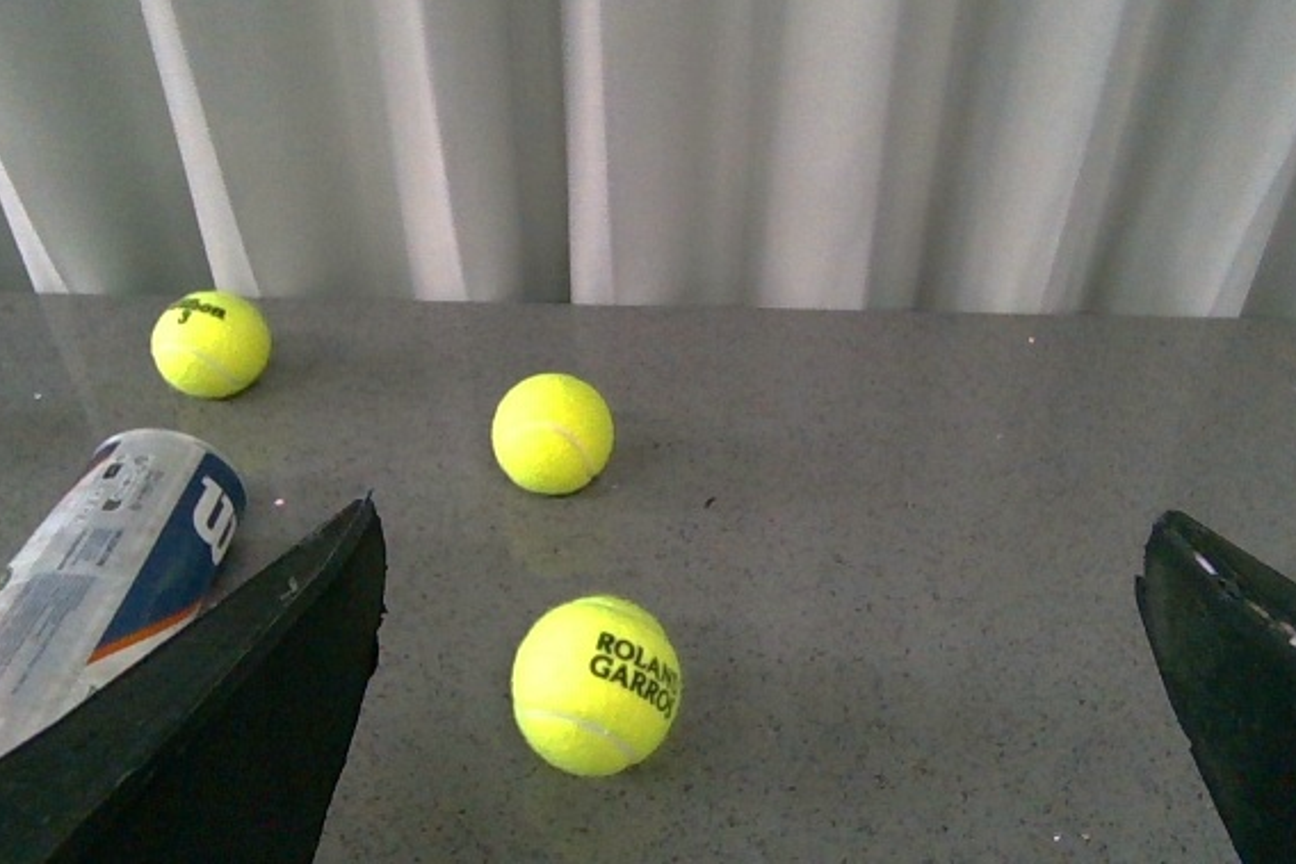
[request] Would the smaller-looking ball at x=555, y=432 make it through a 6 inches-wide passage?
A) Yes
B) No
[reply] A)
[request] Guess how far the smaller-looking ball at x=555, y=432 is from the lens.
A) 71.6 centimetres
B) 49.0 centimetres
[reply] B)
